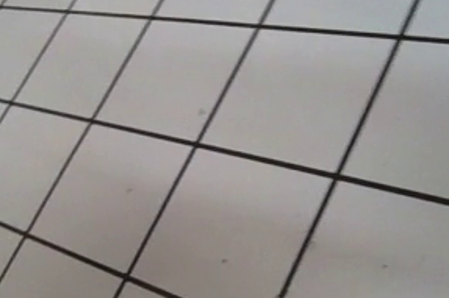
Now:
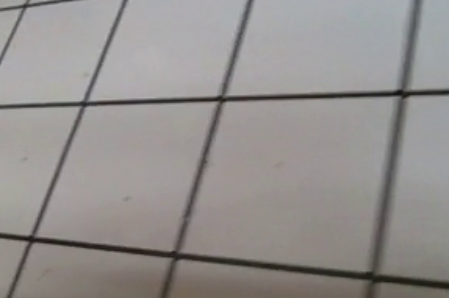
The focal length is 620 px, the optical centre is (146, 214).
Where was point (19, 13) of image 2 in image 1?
[144, 24]
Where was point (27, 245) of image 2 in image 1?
[121, 283]
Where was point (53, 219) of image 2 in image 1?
[150, 262]
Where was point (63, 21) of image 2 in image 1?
[187, 44]
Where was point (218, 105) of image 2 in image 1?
[332, 182]
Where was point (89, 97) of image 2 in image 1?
[202, 139]
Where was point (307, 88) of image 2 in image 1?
[429, 188]
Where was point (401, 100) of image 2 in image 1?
out of view
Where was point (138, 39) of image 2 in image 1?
[261, 86]
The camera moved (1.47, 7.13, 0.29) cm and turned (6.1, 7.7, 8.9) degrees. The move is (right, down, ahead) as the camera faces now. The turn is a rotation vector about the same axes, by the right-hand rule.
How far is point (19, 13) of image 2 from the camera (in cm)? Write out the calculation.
In image 1: (144, 24)
Lens distortion: small
With the camera's turn undone = (144, 24) rotated by (-6.1, -7.7, -8.9) degrees = (37, 101)
Parallax in y = 101 - 13 = 88 px
Pixels from centre = 101 - 214 = -113 px
Depth = (focal length * move down - pixels from centre * move ahead) / parallax = (620 * 7.13 - (-113) * 0.29) / 88 = (4420.6 - (-32.77)) / 88 = 4453.37 / 88 = 50.6 cm
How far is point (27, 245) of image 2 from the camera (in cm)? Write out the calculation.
In image 1: (121, 283)
Lens distortion: small
With the camera's turn undone = (121, 283) rotated by (-6.1, -7.7, -8.9) degrees = (52, 362)
Parallax in y = 362 - 245 = 117 px
Pixels from centre = 362 - 214 = 148 px
Depth = (focal length * move down - pixels from centre * move ahead) / parallax = (620 * 7.13 - 148 * 0.29) / 117 = (4420.6 - 42.92) / 117 = 4377.68 / 117 = 37.4 cm
